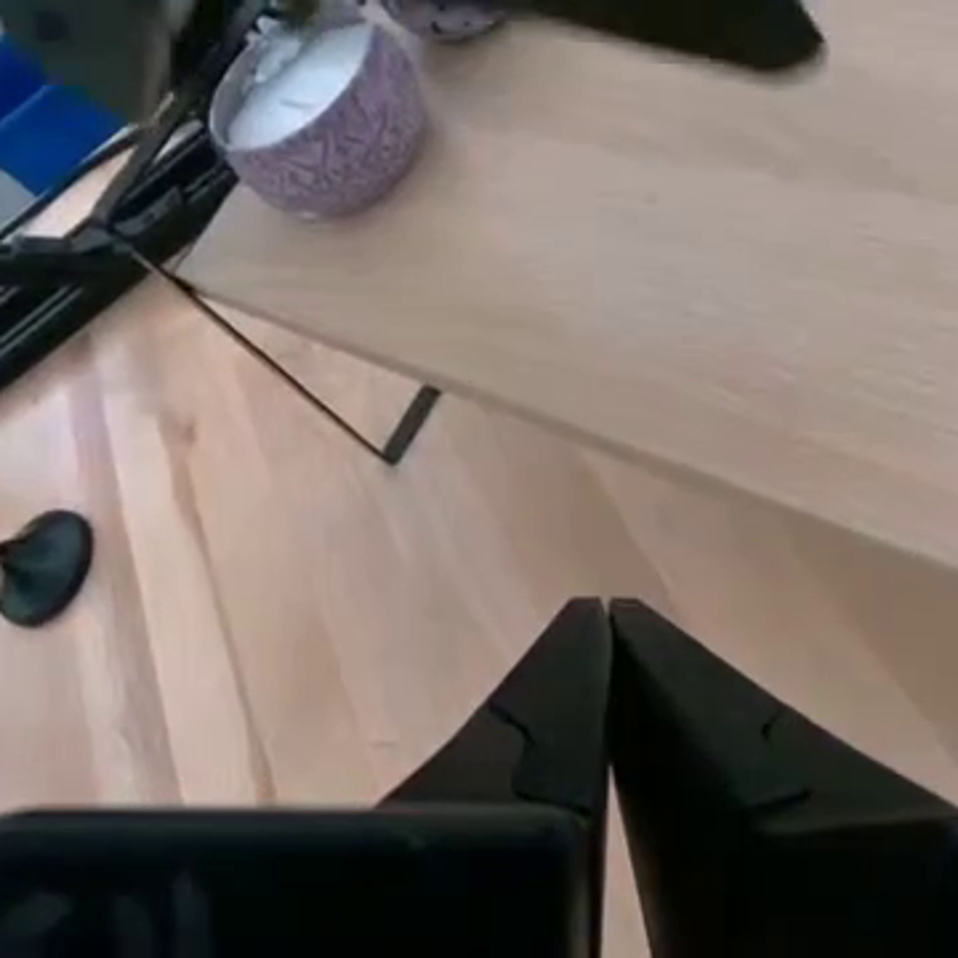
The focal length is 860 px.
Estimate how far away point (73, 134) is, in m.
2.099
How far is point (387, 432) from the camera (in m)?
0.429
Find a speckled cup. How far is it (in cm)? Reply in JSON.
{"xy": [325, 171], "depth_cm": 24.7}
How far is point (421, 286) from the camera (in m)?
0.242
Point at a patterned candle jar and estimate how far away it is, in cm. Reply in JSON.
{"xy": [318, 118], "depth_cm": 23.7}
